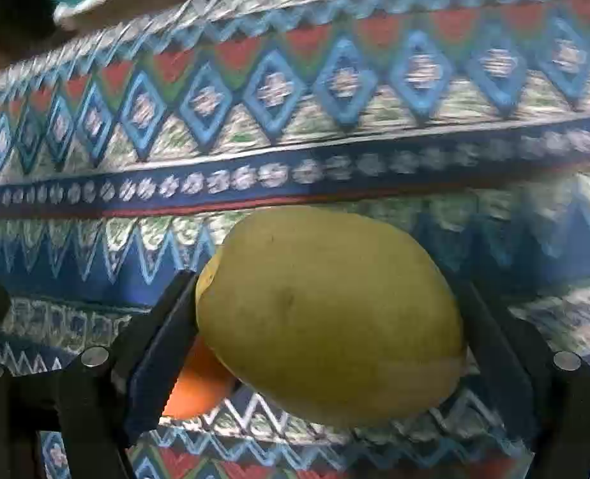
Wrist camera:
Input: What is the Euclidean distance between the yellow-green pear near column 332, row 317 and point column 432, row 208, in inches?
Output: Roughly 3.6 inches in a straight line.
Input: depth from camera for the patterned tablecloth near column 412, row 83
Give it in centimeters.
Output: Looks like 16.3 centimeters.
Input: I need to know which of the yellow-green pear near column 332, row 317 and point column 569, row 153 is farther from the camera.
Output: That would be point column 569, row 153.
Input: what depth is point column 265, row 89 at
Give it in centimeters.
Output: The camera is 18.1 centimeters from point column 265, row 89.
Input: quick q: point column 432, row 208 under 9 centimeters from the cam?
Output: Nope.
